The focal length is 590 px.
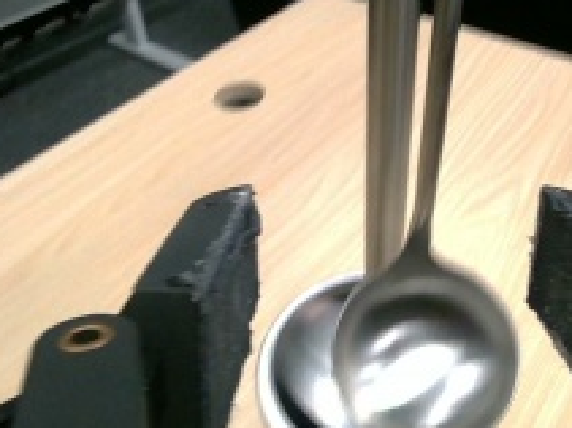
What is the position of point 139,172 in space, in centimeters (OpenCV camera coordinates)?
(-12.3, -3.6, 51.5)

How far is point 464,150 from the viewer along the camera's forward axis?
1.644 feet

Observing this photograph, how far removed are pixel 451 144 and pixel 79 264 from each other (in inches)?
12.48

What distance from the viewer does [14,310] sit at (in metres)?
0.42

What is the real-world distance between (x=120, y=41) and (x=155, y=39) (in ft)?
0.39

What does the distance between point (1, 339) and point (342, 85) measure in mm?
372

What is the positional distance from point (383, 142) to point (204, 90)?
397 mm

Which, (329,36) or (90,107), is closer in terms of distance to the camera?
(329,36)

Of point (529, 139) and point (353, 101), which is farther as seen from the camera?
point (353, 101)

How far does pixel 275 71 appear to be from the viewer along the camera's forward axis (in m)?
0.62

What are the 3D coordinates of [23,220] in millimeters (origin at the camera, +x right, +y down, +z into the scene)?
(-204, 5, 482)

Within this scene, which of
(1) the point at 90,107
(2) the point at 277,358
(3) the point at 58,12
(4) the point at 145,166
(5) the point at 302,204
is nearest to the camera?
(2) the point at 277,358

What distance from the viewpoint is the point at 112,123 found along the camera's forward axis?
57.2 cm

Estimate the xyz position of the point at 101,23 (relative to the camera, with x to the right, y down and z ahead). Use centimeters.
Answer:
(-66.6, -70.0, 220.0)

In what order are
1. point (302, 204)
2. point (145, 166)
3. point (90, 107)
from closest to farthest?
point (302, 204) → point (145, 166) → point (90, 107)

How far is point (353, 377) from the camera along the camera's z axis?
0.21m

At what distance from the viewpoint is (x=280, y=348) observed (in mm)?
374

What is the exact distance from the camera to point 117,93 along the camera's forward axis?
1.85 metres

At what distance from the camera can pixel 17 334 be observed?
0.40 m

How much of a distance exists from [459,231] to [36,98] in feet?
5.66

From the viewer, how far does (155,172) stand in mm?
514

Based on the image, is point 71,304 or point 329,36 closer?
point 71,304

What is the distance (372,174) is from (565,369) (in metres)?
0.20
